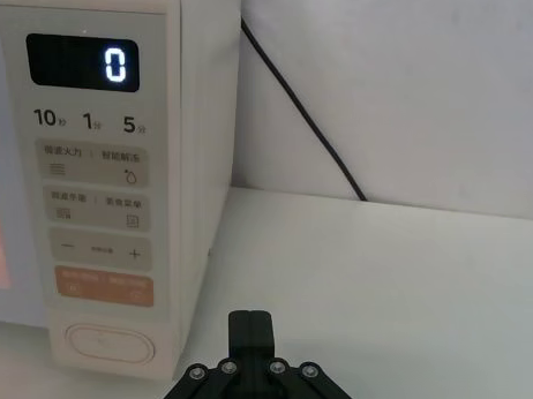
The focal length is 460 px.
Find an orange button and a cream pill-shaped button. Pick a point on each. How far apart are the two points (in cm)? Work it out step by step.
Orange button: at (105, 287), depth ≈ 26.5 cm
Cream pill-shaped button: at (107, 340), depth ≈ 28.5 cm
Gap in the image plane ≈ 3.9 cm
Depth gap = 28.5 - 26.5 = 2.0 cm
Total distance = sqrt(gap in the image plane^2 + depth gap^2) = sqrt(3.9^2 + 2.0^2) = 4.4 cm
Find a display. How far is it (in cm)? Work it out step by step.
Pixel: (83, 64)
Opposite edges: (27, 58), (139, 66)
Size in the image = sqrt((139 - 27)^2 + (66 - 58)^2) = 112 px
True size ≈ 5.3 cm
Depth = focal length * true size / size in the image = 460 * 5.3 / 112 = 21.8 cm
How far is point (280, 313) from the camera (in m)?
0.381
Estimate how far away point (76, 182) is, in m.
0.235
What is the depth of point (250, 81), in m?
0.507
